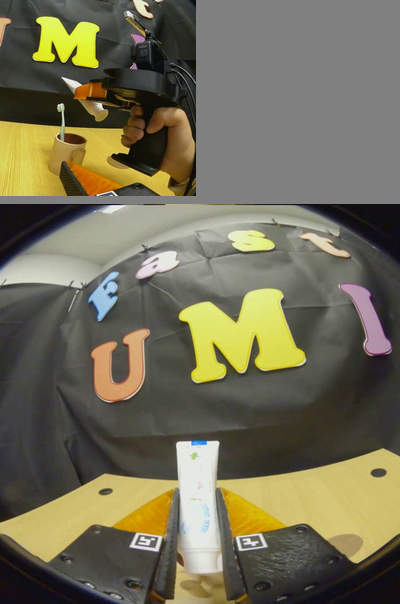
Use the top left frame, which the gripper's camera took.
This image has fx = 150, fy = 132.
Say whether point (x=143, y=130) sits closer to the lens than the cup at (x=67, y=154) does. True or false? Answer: True
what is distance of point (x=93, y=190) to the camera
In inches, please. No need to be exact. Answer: 4
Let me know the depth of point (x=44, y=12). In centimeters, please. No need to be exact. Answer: 62
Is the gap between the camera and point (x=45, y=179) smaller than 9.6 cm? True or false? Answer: False
